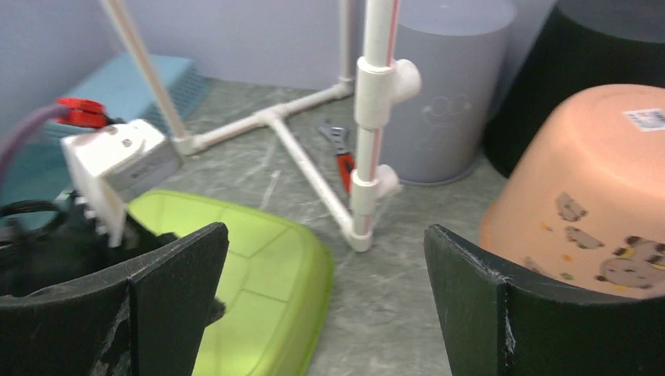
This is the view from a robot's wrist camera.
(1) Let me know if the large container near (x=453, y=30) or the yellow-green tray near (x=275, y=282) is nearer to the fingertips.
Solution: The yellow-green tray.
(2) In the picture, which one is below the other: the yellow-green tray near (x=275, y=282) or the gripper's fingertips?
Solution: The yellow-green tray near (x=275, y=282).
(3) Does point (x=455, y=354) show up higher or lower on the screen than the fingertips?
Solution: Lower.
